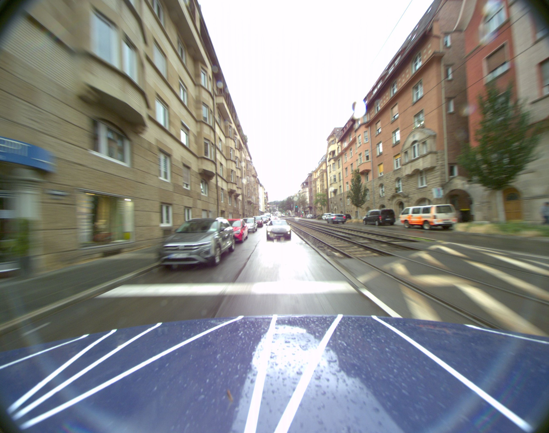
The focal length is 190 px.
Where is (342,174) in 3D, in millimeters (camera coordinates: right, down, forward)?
(16143, -10609, 46263)

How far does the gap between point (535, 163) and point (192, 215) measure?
23260 millimetres

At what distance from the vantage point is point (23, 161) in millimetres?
4733

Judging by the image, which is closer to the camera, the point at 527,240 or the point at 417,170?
the point at 527,240

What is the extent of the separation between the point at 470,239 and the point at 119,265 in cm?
1592

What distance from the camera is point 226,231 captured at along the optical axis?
800cm

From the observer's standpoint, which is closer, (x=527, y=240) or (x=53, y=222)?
(x=53, y=222)

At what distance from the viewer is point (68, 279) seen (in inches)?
206

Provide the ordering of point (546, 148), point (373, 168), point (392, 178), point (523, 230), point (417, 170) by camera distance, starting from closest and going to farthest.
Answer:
point (523, 230)
point (546, 148)
point (417, 170)
point (392, 178)
point (373, 168)

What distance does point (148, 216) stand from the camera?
32.6 feet

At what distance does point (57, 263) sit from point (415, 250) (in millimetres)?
12323

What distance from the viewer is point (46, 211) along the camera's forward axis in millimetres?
5568

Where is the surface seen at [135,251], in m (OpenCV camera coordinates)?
(-6.50, 1.54, 8.92)

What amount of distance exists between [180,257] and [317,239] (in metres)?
8.66

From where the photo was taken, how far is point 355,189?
96.5 ft

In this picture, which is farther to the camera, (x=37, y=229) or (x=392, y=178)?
(x=392, y=178)

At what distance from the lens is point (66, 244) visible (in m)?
6.02

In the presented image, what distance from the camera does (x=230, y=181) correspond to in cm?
2704

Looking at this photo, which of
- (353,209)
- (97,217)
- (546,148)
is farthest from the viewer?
(353,209)

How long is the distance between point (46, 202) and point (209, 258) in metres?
4.92

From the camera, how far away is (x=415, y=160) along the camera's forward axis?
21582 mm

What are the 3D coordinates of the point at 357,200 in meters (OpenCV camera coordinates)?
(12.87, -2.90, 30.38)

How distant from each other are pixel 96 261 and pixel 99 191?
257cm
